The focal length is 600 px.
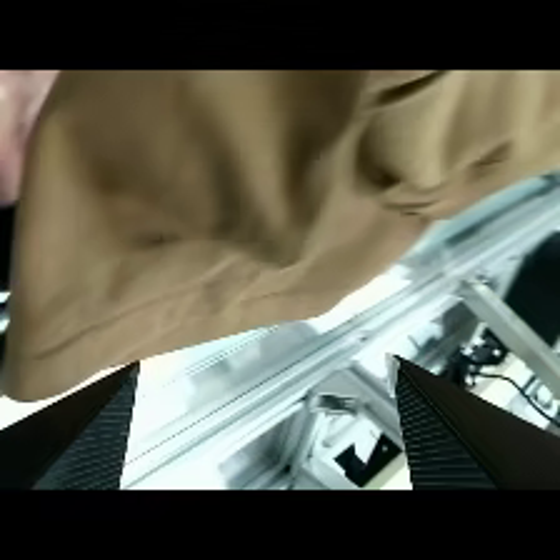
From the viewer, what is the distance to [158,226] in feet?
0.738

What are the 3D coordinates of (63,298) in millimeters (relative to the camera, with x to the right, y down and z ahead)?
(-70, 3, 213)

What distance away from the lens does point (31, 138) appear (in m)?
0.176

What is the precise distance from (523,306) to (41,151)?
1.920ft

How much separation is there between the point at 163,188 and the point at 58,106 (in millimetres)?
52

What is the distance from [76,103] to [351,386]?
0.277 meters

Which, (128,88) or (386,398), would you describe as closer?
(128,88)

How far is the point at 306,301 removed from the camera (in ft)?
1.118

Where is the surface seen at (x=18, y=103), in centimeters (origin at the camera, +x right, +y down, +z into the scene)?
(-6.9, -5.3, 17.0)

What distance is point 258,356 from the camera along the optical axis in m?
0.356

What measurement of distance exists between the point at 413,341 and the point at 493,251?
117 mm

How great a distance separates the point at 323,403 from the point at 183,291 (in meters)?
0.170

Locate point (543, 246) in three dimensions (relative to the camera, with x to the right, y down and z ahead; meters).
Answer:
(0.298, -0.046, 0.632)

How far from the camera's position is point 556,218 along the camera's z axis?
0.658 m

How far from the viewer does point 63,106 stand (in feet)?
0.570

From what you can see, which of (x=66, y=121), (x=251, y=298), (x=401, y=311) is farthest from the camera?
(x=401, y=311)

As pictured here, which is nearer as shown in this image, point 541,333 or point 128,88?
point 128,88

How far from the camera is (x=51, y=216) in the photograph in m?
0.191

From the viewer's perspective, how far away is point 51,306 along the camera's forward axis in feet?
0.694

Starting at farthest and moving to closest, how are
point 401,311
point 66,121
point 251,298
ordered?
1. point 401,311
2. point 251,298
3. point 66,121

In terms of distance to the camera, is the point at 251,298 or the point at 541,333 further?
the point at 541,333

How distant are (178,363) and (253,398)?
0.084 metres

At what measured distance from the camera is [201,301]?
0.905ft
